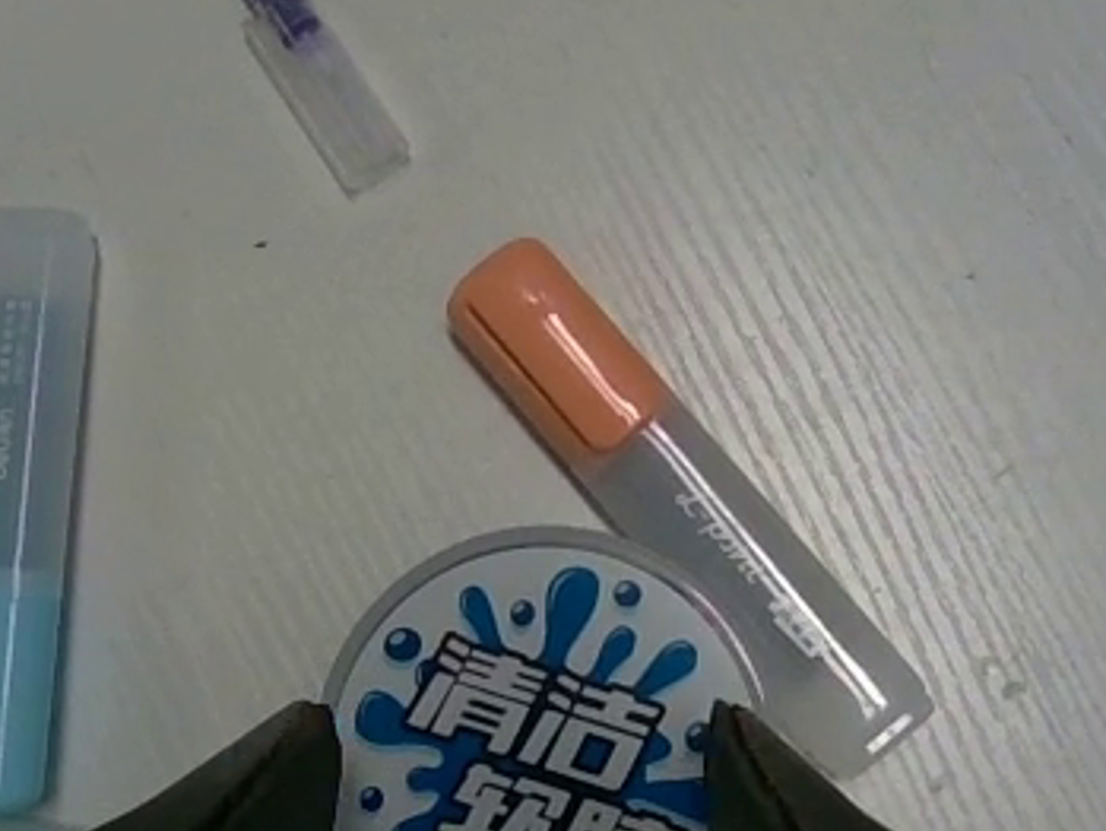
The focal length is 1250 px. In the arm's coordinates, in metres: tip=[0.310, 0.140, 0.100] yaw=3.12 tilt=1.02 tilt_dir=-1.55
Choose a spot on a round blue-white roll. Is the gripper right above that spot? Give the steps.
Round blue-white roll: at (540, 756)
Going straight down, the gripper lands at: (534, 740)
Offset right in the image ≈ 0.001 m
Offset up in the image ≈ -0.002 m
Image right, in the arm's axes = (cos(yaw), sin(yaw)) = (cos(3.12), sin(3.12)) = (-1.000, 0.022)
Image up, in the arm's axes = (-sin(yaw), cos(yaw)) = (-0.022, -1.000)
Move = offset right × image right + offset up × image up = 0.001 × (-1.000, 0.022) + (-0.002) × (-0.022, -1.000) = (-0.001, 0.002) m
Goal = tip + move = (0.310, 0.140) + (-0.001, 0.002) = (0.309, 0.142) m
Distance to move = √((-0.001)² + 0.002²) = 0.002 m
Lined up (within 0.02 m)? 0.002 < 0.02, so yes
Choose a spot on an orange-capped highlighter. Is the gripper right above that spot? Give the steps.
Orange-capped highlighter: at (682, 502)
Going straight down, the gripper lands at: (534, 740)
Offset right in the image ≈ 0.020 m
Offset up in the image ≈ 0.044 m
Image right, in the arm's axes = (cos(yaw), sin(yaw)) = (cos(3.12), sin(3.12)) = (-1.000, 0.022)
Image up, in the arm's axes = (-sin(yaw), cos(yaw)) = (-0.022, -1.000)
Move = offset right × image right + offset up × image up = 0.020 × (-1.000, 0.022) + 0.044 × (-0.022, -1.000) = (-0.021, -0.044) m
Goal = tip + move = (0.310, 0.140) + (-0.021, -0.044) = (0.289, 0.096) m
Distance to move = √((-0.021)² + (-0.044)²) = 0.049 m
Lined up (within 0.02 m)? 0.049 ≥ 0.02, so no
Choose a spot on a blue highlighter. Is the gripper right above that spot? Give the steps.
Blue highlighter: at (1, 566)
Going straight down, the gripper lands at: (534, 740)
Offset right in the image ≈ -0.108 m
Offset up in the image ≈ 0.033 m
Image right, in the arm's axes = (cos(yaw), sin(yaw)) = (cos(3.12), sin(3.12)) = (-1.000, 0.022)
Image up, in the arm's axes = (-sin(yaw), cos(yaw)) = (-0.022, -1.000)
Move = offset right × image right + offset up × image up = -0.108 × (-1.000, 0.022) + 0.033 × (-0.022, -1.000) = (0.107, -0.035) m
Goal = tip + move = (0.310, 0.140) + (0.107, -0.035) = (0.417, 0.105) m
Distance to move = √(0.107² + (-0.035)²) = 0.113 m
Lined up (within 0.02 m)? 0.113 ≥ 0.02, so no
